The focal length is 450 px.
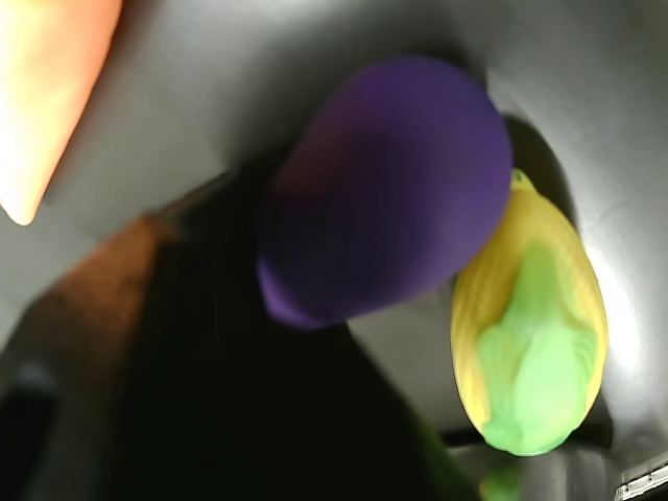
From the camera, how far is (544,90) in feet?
0.288

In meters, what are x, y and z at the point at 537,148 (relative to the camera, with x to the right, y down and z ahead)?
(0.053, -0.026, 0.098)

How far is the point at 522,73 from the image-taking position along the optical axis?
86 mm

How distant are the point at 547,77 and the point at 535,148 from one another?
0.063 feet

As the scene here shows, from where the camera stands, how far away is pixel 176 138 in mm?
112

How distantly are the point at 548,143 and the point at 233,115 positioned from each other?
0.078 meters

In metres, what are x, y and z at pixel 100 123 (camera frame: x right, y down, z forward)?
(-0.063, -0.037, 0.111)

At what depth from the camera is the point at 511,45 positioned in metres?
0.082

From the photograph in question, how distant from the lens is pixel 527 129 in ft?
0.313

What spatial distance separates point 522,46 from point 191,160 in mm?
89

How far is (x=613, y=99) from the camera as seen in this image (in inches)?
3.31

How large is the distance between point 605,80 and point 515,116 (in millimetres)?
27

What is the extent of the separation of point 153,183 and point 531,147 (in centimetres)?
10.3

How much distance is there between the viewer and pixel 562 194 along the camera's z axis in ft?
0.346

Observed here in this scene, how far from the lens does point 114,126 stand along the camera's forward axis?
0.111 meters

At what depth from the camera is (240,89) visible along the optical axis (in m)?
0.100

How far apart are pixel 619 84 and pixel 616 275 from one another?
0.217 feet

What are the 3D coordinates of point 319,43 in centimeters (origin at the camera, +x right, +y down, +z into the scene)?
(-0.1, -4.6, 9.0)
